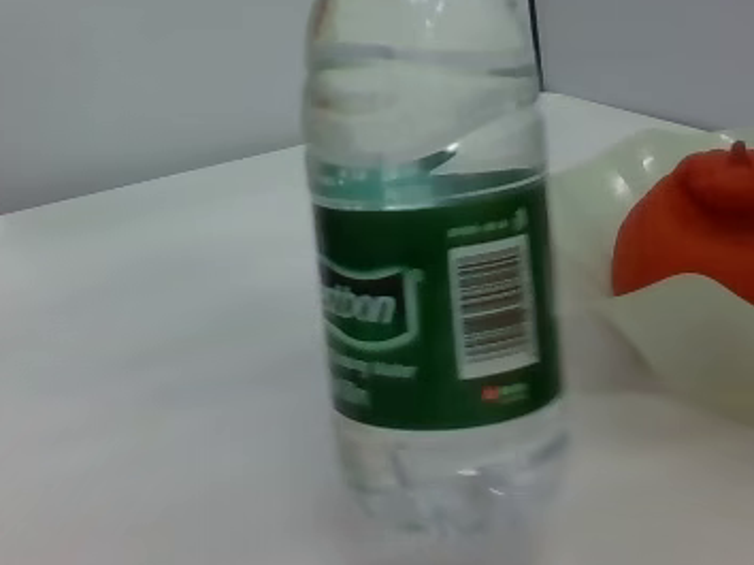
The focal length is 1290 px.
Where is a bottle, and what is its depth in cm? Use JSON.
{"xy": [427, 160], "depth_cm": 32.8}
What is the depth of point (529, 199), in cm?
33.6
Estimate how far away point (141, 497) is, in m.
0.443
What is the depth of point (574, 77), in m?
0.915
